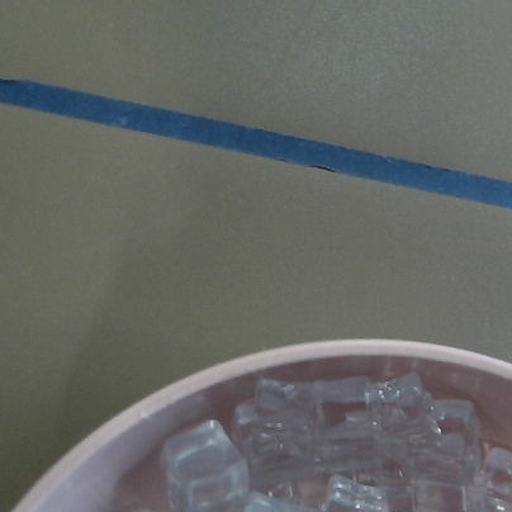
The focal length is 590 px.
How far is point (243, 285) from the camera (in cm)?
22.8
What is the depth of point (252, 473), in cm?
18.9
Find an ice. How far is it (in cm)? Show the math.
Pixel: (207, 472)
Opposite edges: (168, 484), (247, 470)
Apparent size = √((247 - 168)² + (484 - 470)²) = 80 px
Real size ≈ 2.6 cm
Depth = focal length × real size / apparent size = 590 × 2.6 / 80 = 19.2 cm
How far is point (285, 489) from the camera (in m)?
0.193
